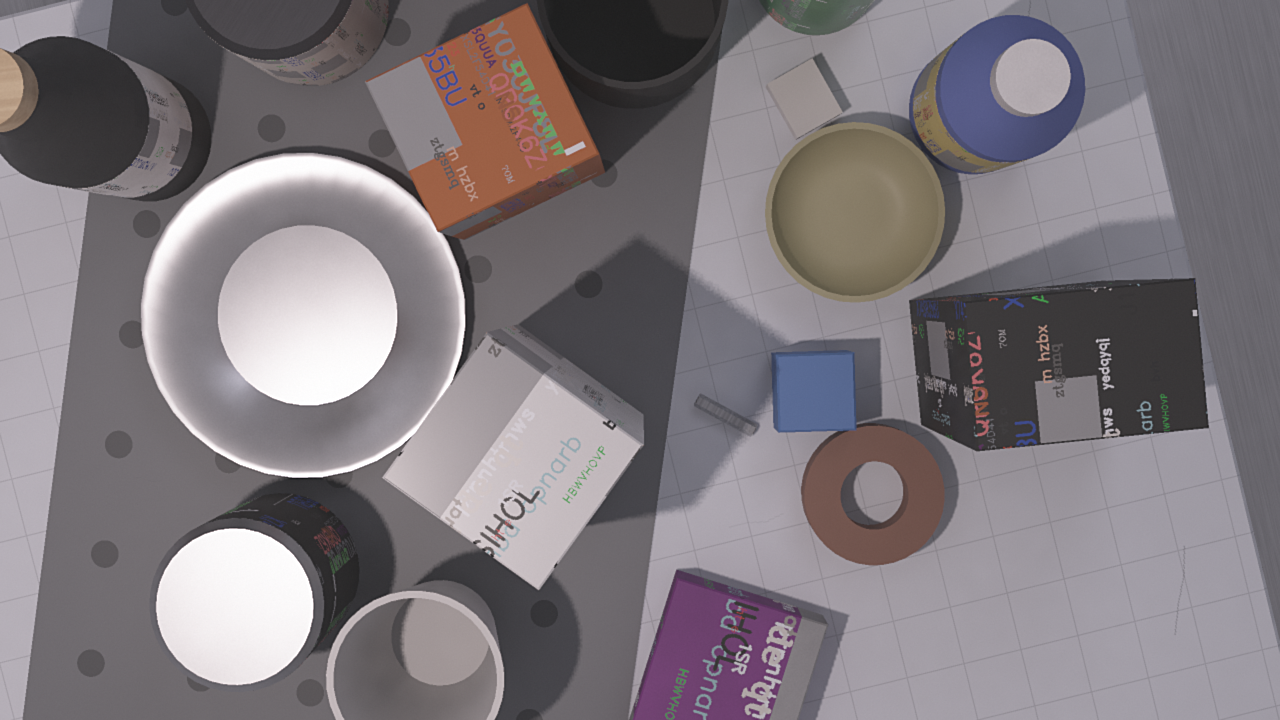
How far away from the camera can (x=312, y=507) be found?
0.90m

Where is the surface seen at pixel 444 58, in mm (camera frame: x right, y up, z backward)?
(-80, 123, -788)

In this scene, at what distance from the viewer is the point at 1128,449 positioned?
0.92m

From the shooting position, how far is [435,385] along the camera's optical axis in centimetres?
90.1

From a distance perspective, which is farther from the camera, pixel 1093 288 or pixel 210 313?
pixel 210 313

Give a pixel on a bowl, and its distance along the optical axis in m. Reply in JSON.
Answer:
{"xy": [855, 212], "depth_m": 0.910}

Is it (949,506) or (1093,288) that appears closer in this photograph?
(1093,288)

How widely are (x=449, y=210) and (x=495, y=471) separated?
0.12m

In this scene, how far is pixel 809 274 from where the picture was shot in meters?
0.90

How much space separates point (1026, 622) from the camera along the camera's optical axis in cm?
92.1

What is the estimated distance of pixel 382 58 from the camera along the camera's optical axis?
91.1cm

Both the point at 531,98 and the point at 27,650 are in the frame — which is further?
the point at 27,650

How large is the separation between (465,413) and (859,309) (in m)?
0.26

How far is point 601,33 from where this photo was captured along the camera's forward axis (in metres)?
0.91

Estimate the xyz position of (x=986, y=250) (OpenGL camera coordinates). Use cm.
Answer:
(16.5, 5.2, -91.5)

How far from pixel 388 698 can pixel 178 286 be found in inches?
8.51

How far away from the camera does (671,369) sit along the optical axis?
916 millimetres

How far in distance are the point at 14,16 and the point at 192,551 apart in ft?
0.94
